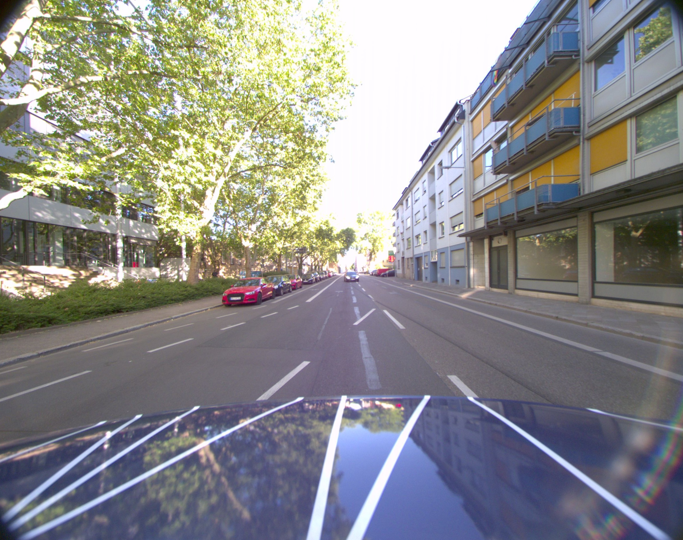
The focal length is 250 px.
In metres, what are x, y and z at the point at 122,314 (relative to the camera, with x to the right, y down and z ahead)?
(-8.45, 1.73, 9.58)

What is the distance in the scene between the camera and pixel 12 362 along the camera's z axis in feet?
17.0

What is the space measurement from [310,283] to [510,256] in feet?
83.1

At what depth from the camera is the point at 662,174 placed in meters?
6.72

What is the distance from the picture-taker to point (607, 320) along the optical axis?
6.99 meters

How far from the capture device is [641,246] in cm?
1251

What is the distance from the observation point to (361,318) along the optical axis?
8659 mm

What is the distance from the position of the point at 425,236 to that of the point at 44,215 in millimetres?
32318

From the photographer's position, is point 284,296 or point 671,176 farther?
point 284,296

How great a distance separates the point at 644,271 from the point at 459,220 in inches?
393

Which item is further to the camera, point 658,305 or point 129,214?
point 129,214

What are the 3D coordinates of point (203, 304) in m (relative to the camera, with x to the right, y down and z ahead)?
(-7.54, 1.90, 13.52)

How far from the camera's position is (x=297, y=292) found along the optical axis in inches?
823

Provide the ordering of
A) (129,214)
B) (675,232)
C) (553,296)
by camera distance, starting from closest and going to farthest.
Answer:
(553,296), (675,232), (129,214)

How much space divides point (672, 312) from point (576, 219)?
166 inches

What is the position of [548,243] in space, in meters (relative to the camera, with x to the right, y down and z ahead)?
(10.76, -1.39, 12.64)

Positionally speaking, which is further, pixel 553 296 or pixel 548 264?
pixel 548 264

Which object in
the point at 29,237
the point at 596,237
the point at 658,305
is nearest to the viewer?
the point at 658,305

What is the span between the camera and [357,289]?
67.8 ft

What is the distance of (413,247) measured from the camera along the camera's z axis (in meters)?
32.2

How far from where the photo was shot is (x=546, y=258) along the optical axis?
41.5ft

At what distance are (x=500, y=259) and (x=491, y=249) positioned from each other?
3.08 ft

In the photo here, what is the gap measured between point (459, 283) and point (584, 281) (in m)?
10.4
